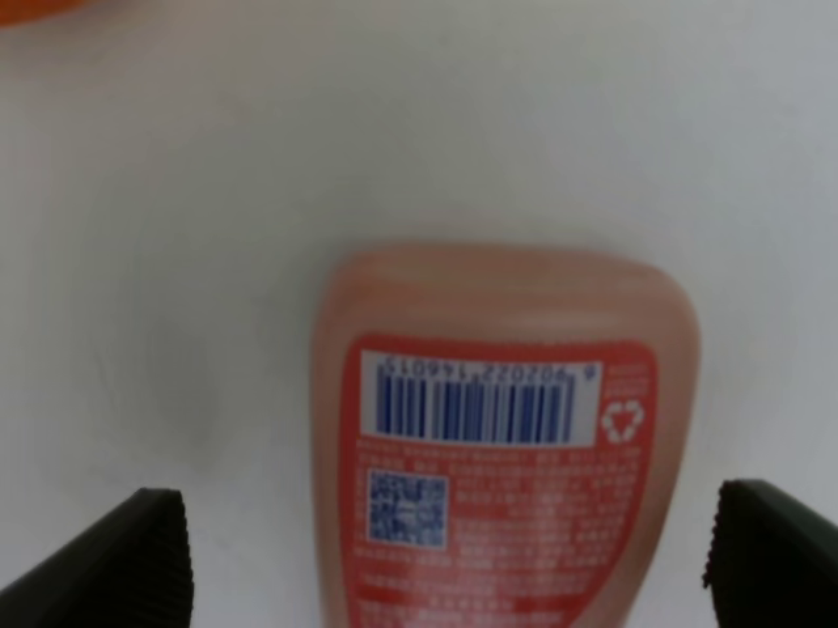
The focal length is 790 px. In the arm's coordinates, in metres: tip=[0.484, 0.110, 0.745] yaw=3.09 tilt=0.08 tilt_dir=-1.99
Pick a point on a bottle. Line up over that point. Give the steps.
Bottle: at (504, 432)
Spot straight below the gripper: (447, 512)
Gap right in the image ≈ 0.006 m
Gap up in the image ≈ 0.022 m
Image right, in the arm's axes = (cos(yaw), sin(yaw)) = (cos(3.09), sin(3.09)) = (-0.999, 0.052)
Image up, in the arm's axes = (-sin(yaw), cos(yaw)) = (-0.052, -0.999)
Move = gap right × image right + gap up × image up = 0.006 × (-0.999, 0.052) + 0.022 × (-0.052, -0.999) = (-0.007, -0.022) m
Goal = tip + move = (0.484, 0.110) + (-0.007, -0.022) = (0.477, 0.088) m
Length of the move = √((-0.007)² + (-0.022)²) = 0.023 m
Lined up to begin with (within 0.02 m)? 0.023 ≥ 0.02, so no
